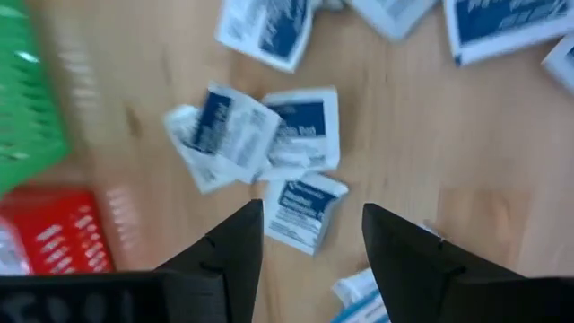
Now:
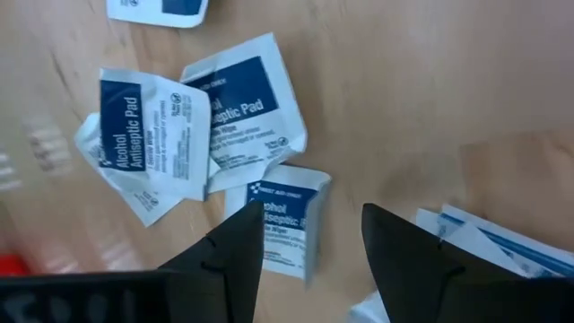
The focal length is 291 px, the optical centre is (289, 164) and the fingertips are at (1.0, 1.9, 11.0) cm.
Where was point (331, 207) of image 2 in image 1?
[342, 210]
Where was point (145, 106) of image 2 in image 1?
[232, 113]
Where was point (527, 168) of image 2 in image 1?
[480, 210]
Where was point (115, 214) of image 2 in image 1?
[178, 180]
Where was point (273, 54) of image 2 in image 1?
[333, 102]
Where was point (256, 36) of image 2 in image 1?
[324, 87]
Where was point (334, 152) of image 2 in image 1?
[355, 174]
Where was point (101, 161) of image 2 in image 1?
[184, 140]
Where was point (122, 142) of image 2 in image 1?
[207, 133]
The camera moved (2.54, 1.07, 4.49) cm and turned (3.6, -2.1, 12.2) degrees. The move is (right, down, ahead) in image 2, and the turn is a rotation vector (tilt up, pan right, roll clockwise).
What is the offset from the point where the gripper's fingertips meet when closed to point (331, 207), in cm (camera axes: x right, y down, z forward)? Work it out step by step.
Same point in image 1: (342, 210)
Lens distortion: small
Without the rotation = (342, 210) rotated by (-3.6, 2.1, -12.2) degrees = (364, 216)
Shift in x = 364 - 331 = 33 px
Pixels from centre = 364 - 289 = 75 px
Depth = (focal length × move right - pixels from centre × move ahead) / shift = (291 × 2.54 - 75 × 4.49) / 33 = (739.14 - 336.75) / 33 = 402.39 / 33 = 12.2 cm
Right of the camera = (x - centre x) × depth / focal length = (331 - 289) × 12.2 / 291 = 1.8 cm
Down from the camera = (y - centre y) × depth / focal length = (207 - 164) × 12.2 / 291 = 1.8 cm
Offset = (right, down, depth) - fingertips = (1.8, 1.8, 12.2) - (1.0, 1.9, 11.0) = (0.8, -0.1, 1.2) cm
If I closed now, would that point be between the fingertips? maybe
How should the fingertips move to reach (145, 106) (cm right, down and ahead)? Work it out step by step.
Same point in image 1: (232, 113)
Lens distortion: small
Without the rotation = (232, 113) rotated by (-3.6, 2.1, -12.2) degrees = (236, 144)
Shift in x = 236 - 145 = 91 px
Pixels from centre = 236 - 289 = -53 px
Depth = (focal length × move right - pixels from centre × move ahead) / shift = (291 × 2.54 - (-53) × 4.49) / 91 = (739.14 - (-237.97)) / 91 = 977.11 / 91 = 10.7 cm
Right of the camera = (x - centre x) × depth / focal length = (145 - 289) × 10.7 / 291 = -5.3 cm
Down from the camera = (y - centre y) × depth / focal length = (106 - 164) × 10.7 / 291 = -2.1 cm
Offset = (right, down, depth) - fingertips = (-5.3, -2.1, 10.7) - (1.0, 1.9, 11.0) = (-6.3, -4.0, -0.3) cm
If I closed now, would that point be between the fingertips? no
